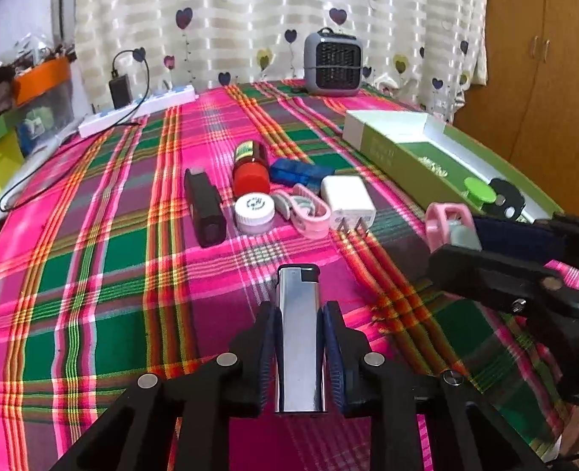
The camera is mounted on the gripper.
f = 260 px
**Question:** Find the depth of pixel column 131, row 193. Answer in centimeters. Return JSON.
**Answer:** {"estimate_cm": 22.0}

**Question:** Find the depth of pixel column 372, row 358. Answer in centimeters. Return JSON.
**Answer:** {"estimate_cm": 7.6}

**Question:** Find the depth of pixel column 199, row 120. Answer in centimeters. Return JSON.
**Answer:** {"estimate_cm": 35.5}

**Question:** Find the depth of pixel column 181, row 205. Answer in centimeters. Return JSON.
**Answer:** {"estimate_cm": 20.3}

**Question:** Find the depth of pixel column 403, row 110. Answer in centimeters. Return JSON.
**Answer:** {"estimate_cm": 42.9}

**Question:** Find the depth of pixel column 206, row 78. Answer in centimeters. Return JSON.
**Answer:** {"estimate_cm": 60.0}

